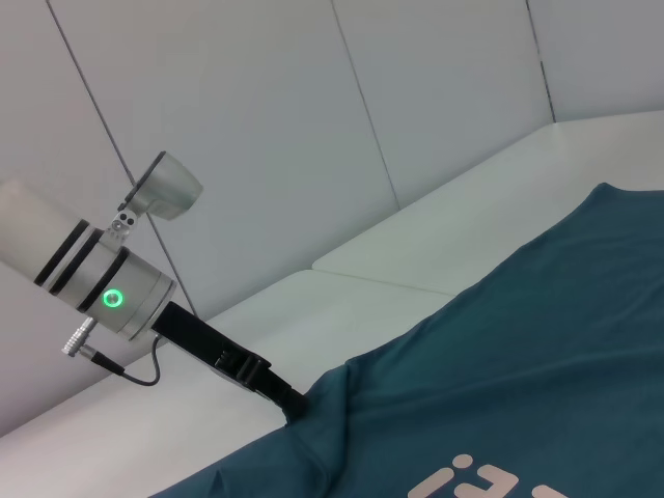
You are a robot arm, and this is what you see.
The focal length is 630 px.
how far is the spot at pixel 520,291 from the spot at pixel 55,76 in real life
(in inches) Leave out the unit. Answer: 24.5
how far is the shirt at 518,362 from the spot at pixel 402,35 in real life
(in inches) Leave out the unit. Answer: 27.3
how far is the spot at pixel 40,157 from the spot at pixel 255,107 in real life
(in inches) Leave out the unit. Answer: 11.8
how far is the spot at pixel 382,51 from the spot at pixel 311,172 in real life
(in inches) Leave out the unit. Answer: 9.3
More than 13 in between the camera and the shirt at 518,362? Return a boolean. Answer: True
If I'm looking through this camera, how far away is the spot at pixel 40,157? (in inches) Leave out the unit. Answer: 31.6
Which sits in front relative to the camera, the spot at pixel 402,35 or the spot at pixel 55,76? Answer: spot at pixel 55,76
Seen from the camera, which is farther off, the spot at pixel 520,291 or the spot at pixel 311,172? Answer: spot at pixel 311,172
